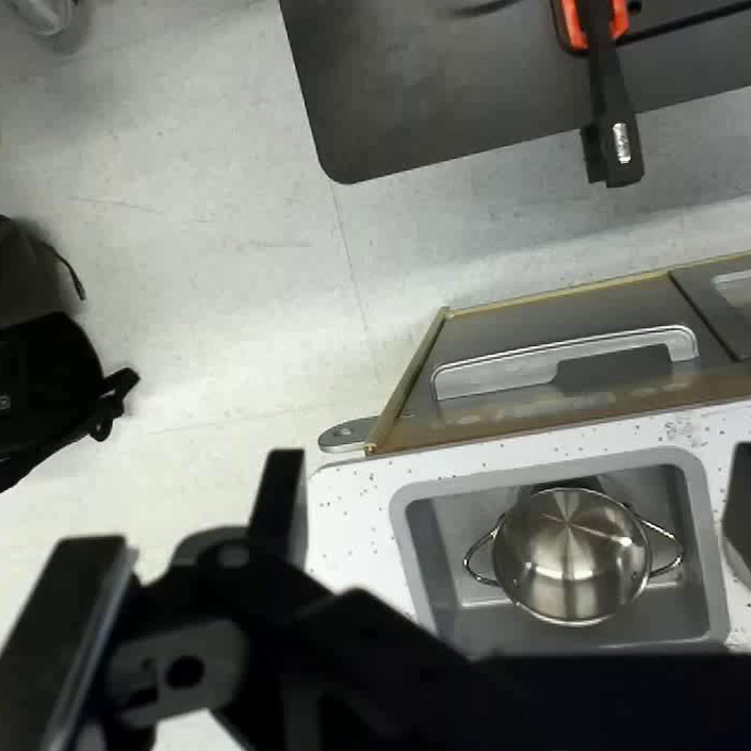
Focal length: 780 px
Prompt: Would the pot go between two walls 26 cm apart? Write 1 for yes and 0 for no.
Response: 1

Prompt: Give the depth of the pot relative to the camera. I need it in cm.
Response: 71 cm

